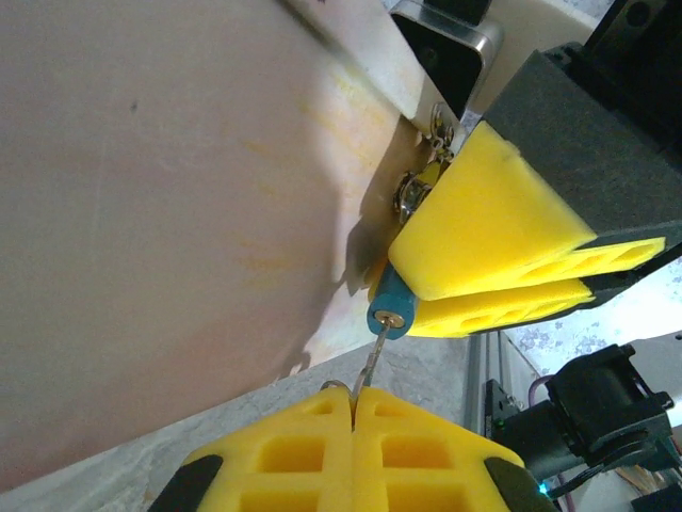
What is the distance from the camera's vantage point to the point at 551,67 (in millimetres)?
79

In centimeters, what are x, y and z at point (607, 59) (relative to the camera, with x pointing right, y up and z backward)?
(5.8, 4.2, -8.9)

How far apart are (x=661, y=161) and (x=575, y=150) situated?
0.015m

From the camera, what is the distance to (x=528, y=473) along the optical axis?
60mm

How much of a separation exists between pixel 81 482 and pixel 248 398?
3.67 inches

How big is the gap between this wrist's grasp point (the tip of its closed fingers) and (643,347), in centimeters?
35.1

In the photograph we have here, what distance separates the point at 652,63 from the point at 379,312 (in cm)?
7.9

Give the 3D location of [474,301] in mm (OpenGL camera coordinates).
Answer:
(37, -12, -114)

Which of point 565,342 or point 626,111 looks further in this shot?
point 565,342

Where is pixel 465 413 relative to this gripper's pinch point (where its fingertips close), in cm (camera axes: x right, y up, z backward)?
(13.0, -12.9, -34.0)

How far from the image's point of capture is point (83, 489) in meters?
0.150

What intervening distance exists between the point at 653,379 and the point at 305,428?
0.359 metres

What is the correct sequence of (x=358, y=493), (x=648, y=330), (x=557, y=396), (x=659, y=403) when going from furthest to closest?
(x=648, y=330) → (x=557, y=396) → (x=659, y=403) → (x=358, y=493)

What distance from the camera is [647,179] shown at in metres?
0.078

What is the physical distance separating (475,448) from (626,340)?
714 millimetres

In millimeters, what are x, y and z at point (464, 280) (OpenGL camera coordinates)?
(28, -5, -95)

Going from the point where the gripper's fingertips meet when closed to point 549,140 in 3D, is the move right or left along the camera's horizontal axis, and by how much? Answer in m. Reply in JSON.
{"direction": "right", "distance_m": 0.038}

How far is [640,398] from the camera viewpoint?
1.049 ft

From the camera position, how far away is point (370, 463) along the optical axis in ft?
0.206

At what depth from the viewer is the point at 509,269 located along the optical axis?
0.293 ft

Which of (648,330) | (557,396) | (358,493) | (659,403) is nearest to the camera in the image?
(358,493)

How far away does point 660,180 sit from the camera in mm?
78

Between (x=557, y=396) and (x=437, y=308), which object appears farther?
(x=557, y=396)

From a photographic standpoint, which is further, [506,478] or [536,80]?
[536,80]

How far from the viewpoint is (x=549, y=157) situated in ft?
0.260

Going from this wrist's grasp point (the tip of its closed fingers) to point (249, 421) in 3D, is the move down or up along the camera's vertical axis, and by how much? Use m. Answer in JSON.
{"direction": "down", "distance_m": 0.055}

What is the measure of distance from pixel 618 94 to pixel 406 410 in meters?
0.075
